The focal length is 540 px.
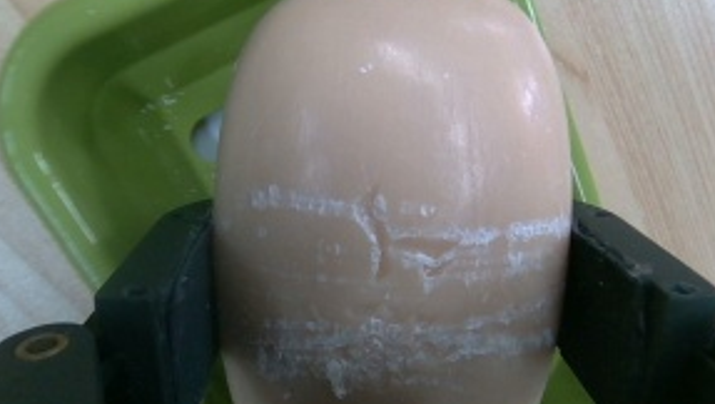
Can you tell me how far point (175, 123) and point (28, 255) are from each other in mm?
51

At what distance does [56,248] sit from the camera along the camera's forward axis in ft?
0.397

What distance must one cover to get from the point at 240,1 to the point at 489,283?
67 mm

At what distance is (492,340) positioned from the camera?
0.077 metres

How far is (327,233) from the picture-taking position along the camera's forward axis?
72mm

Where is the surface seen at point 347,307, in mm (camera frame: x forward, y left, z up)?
(74, 1, -15)

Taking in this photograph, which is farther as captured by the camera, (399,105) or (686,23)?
(686,23)

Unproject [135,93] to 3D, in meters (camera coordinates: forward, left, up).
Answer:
(0.110, 0.045, 0.022)

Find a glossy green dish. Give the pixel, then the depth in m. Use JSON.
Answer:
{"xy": [75, 83], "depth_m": 0.093}

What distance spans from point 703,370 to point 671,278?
0.012 meters

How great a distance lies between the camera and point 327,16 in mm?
74

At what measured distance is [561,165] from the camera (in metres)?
0.079

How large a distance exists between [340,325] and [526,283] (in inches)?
1.08

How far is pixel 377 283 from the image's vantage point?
0.238 ft

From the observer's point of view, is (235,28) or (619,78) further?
(619,78)

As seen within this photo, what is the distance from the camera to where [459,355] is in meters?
0.076

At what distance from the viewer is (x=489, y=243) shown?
7.4 centimetres

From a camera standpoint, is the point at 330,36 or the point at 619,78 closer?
the point at 330,36

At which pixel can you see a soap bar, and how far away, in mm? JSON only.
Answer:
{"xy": [392, 233], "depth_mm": 71}
